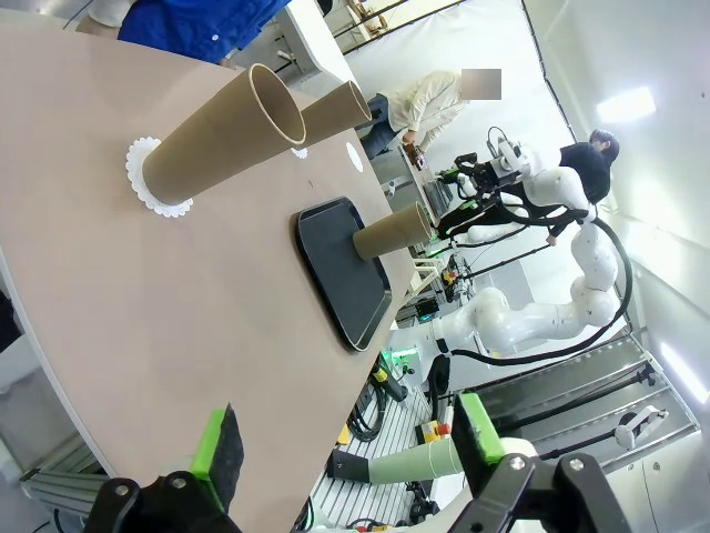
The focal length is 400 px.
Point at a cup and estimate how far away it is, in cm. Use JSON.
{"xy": [250, 122], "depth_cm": 31.1}
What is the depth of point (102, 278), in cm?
29.1
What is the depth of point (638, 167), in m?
2.836
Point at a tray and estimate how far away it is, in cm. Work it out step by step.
Pixel: (353, 285)
Opposite edges: (317, 207), (374, 332)
Apparent span = sqrt((374 - 317)**2 + (332 - 207)**2) = 137 px
Actual span ~ 26.1 cm
Depth = focal length * actual span / apparent span = 400 * 26.1 / 137 = 76.2 cm
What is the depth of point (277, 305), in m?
0.522
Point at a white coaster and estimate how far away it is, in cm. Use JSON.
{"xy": [141, 147], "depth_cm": 37.7}
